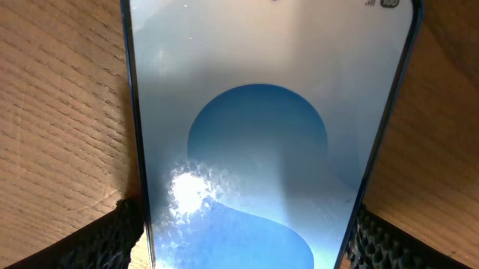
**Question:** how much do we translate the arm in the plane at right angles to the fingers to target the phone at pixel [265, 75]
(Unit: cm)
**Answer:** right by 0.8 cm, up by 5.6 cm

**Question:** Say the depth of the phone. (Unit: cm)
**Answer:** 7.4 cm

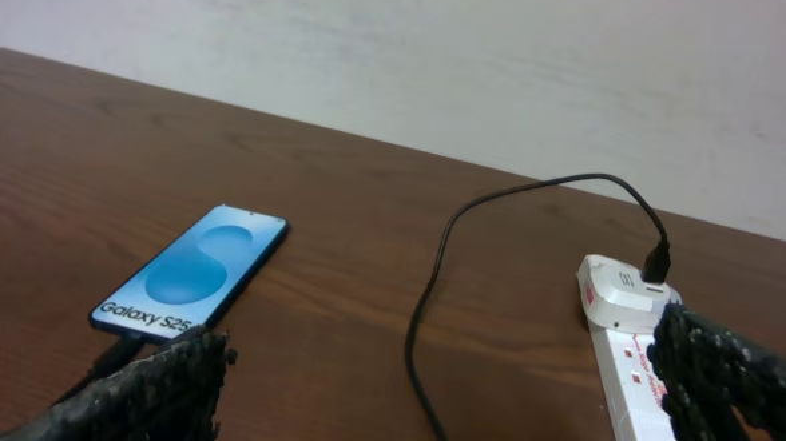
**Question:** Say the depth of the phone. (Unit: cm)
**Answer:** 31.4 cm

